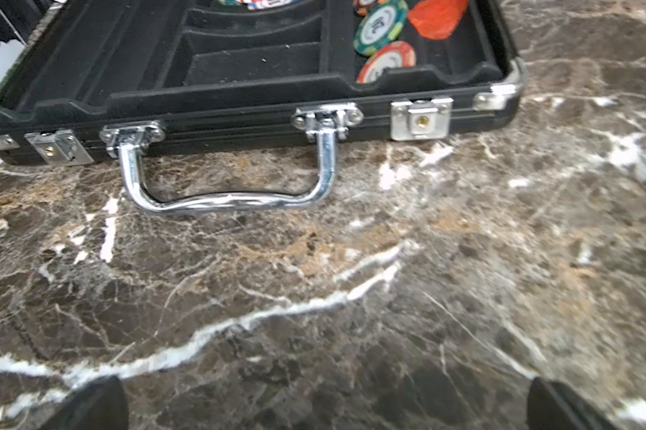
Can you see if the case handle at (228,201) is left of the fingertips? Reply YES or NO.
YES

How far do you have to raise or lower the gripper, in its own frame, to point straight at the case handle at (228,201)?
Shift 2.2 cm down.

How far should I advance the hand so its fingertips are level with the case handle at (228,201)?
Roughly 11.7 cm ahead of the tips.

